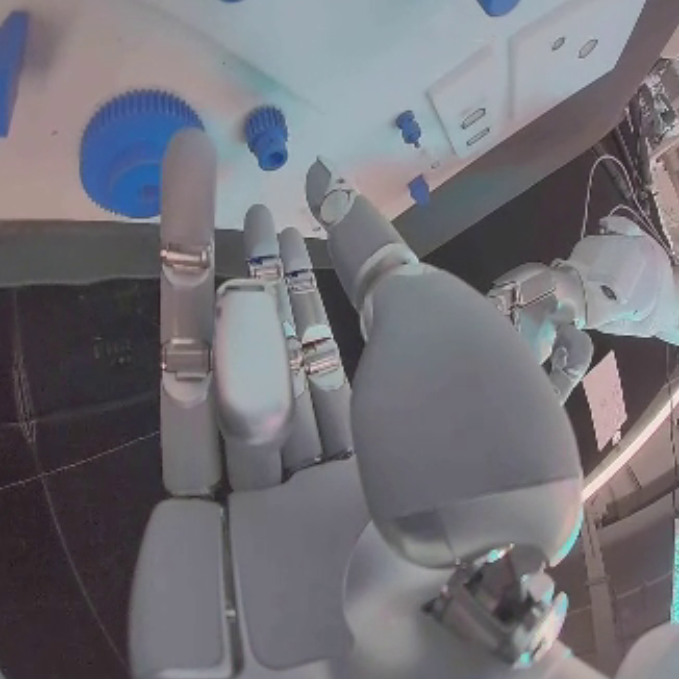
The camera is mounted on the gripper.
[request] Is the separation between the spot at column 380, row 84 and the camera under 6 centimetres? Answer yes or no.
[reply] No.
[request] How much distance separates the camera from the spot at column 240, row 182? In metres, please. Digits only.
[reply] 0.168
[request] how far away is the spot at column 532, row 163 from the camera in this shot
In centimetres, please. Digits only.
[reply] 37.9
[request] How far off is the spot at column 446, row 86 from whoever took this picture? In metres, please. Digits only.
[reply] 0.148
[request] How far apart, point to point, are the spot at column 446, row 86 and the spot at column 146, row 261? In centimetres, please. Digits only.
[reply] 25.0
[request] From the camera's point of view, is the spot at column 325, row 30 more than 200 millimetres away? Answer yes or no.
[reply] No.
